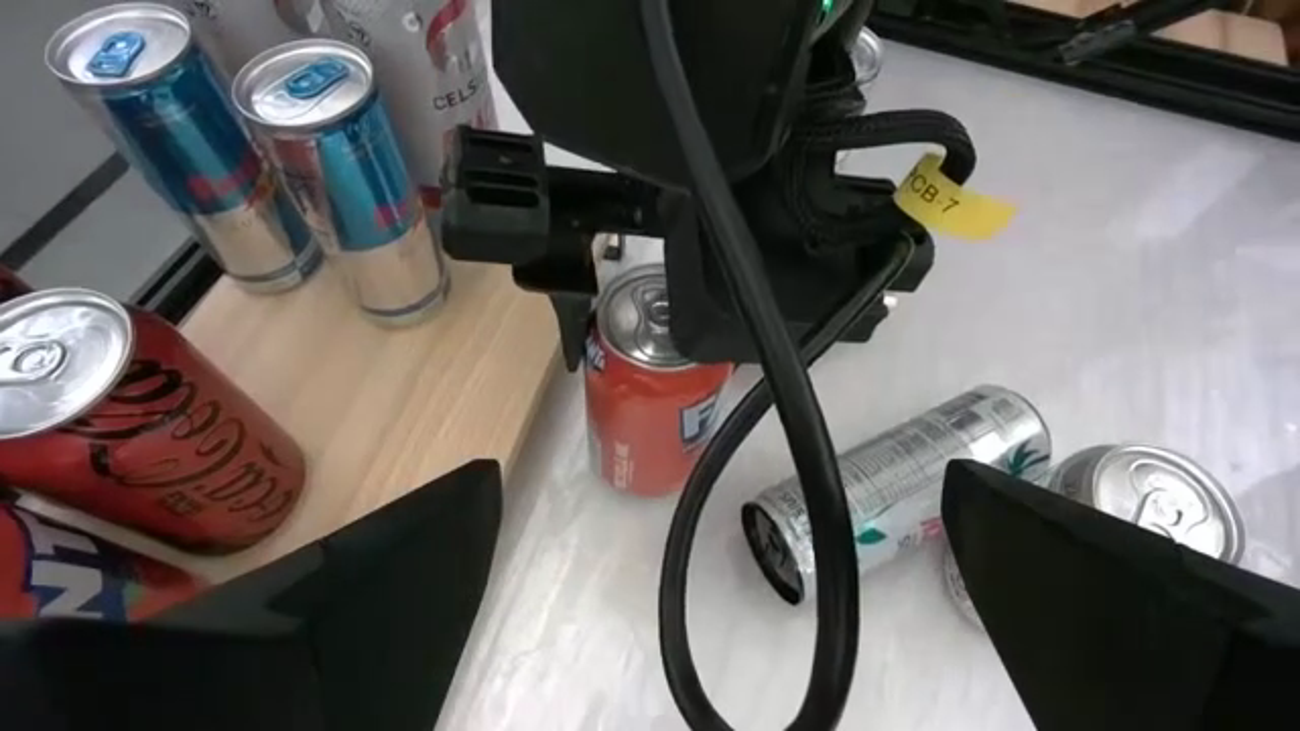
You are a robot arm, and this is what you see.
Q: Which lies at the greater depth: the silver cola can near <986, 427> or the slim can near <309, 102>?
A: the silver cola can
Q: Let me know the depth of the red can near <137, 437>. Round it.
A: roughly 21 cm
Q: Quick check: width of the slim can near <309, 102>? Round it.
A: roughly 5 cm
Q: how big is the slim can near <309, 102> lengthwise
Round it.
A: roughly 13 cm
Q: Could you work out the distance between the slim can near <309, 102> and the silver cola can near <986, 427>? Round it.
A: roughly 33 cm
